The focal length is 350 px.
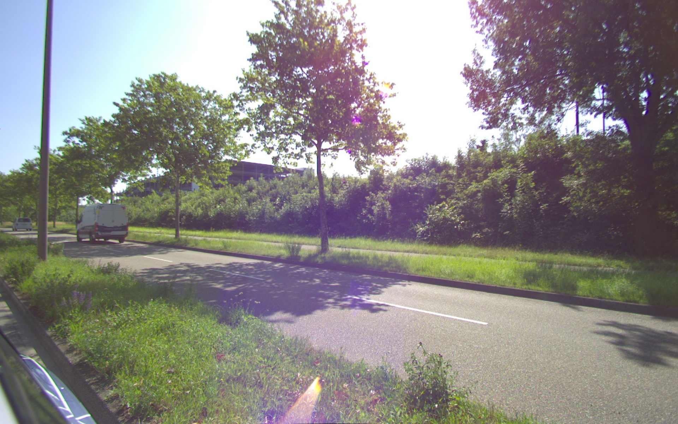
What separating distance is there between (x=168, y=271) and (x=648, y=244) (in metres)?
19.5

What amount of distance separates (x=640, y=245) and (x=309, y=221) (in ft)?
72.0

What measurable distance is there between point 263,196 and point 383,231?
21549mm

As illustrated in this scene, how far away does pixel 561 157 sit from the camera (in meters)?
21.6

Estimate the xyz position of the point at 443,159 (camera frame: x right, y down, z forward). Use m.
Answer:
(9.34, -4.25, 29.96)

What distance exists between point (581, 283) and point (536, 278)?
974 millimetres

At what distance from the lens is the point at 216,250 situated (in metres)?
17.7

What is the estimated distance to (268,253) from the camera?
15.4 metres

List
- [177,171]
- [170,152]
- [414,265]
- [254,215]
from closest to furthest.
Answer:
1. [414,265]
2. [177,171]
3. [170,152]
4. [254,215]

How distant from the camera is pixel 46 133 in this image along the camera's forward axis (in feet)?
33.0

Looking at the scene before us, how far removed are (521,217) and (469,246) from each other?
3214 mm

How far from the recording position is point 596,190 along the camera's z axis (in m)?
16.5

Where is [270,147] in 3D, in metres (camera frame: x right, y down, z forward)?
(-3.00, -2.93, 16.81)

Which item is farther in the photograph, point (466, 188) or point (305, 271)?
point (466, 188)

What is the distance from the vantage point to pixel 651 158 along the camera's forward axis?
15666mm

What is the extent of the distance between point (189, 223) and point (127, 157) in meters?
25.7

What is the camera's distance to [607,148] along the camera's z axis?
14.3 metres

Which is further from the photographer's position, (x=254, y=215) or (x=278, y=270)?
(x=254, y=215)

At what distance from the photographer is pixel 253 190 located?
159 feet

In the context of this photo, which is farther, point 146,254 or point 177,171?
point 177,171

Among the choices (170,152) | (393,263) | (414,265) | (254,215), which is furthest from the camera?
(254,215)

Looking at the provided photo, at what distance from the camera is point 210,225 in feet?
139

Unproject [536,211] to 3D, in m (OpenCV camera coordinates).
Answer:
(11.65, 0.01, 20.22)
